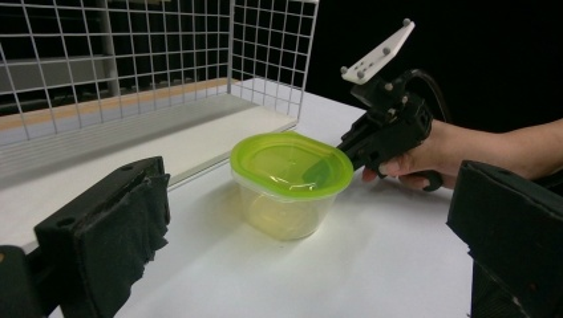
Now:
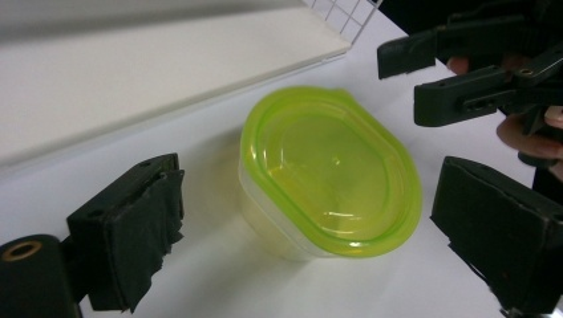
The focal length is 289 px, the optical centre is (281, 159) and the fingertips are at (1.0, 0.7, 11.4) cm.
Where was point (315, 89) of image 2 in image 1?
[270, 134]
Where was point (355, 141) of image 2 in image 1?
[301, 154]
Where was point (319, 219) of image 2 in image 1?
[285, 190]
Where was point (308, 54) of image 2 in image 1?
[266, 131]
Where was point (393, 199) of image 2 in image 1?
[333, 172]
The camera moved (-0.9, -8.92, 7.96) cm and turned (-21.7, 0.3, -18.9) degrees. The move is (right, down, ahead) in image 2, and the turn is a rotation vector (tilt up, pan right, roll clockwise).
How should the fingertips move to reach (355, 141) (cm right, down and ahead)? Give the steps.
Same point in image 1: (301, 154)
Lens distortion: small
Without the rotation = (301, 154) rotated by (21.7, -0.3, 18.9) degrees = (321, 48)
Shift in y = 48 − 141 = -93 px
Pixels from centre = 48 − 159 = -111 px
Depth = (focal length × move down − pixels from centre × move ahead) / shift = (289 × (-8.92) − (-111) × 7.96) / (-93) = (-2577.88 − (-883.56)) / (-93) = -1694.32 / (-93) = 18.2 cm
Right of the camera = (x − centre x) × depth / focal length = (355 − 281) × 18.2 / 289 = 4.7 cm
Down from the camera = (y − centre y) × depth / focal length = (141 − 159) × 18.2 / 289 = -1.1 cm
Offset = (right, down, depth) − fingertips = (4.7, -1.1, 18.2) − (1.0, 0.7, 11.4) = (3.7, -1.8, 6.8) cm
Between the fingers? no
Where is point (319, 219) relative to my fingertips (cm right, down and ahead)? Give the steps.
Same point in image 1: (285, 190)
Lens distortion: small
Without the rotation = (285, 190) rotated by (21.7, -0.3, 18.9) degrees = (292, 80)
Shift in y = 80 − 219 = -139 px
Pixels from centre = 80 − 159 = -79 px
Depth = (focal length × move down − pixels from centre × move ahead) / shift = (289 × (-8.92) − (-79) × 7.96) / (-139) = (-2577.88 − (-628.84)) / (-139) = -1949.04 / (-139) = 14.0 cm
Right of the camera = (x − centre x) × depth / focal length = (319 − 281) × 14.0 / 289 = 1.8 cm
Down from the camera = (y − centre y) × depth / focal length = (219 − 159) × 14.0 / 289 = 2.9 cm
Offset = (right, down, depth) − fingertips = (1.8, 2.9, 14.0) − (1.0, 0.7, 11.4) = (0.8, 2.2, 2.6) cm
Between the fingers? no
